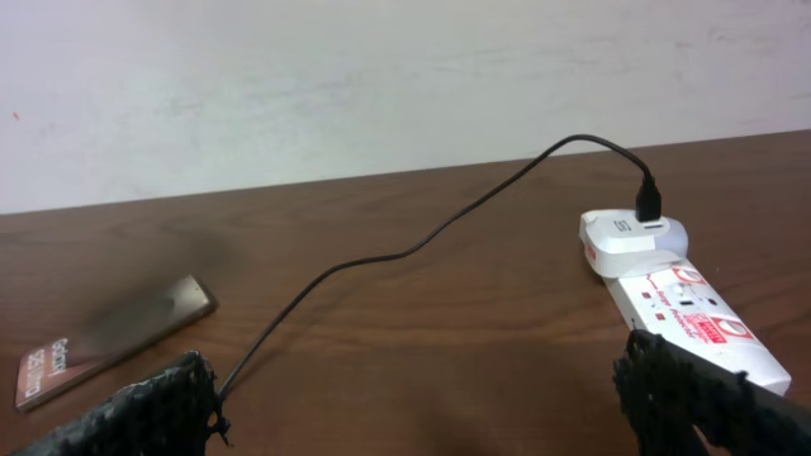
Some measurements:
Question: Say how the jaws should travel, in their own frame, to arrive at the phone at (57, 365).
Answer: 12.0 inches left; 7.5 inches down; 7.9 inches forward

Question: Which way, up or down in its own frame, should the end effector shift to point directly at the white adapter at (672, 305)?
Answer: down

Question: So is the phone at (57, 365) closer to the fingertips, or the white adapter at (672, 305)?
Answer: the white adapter

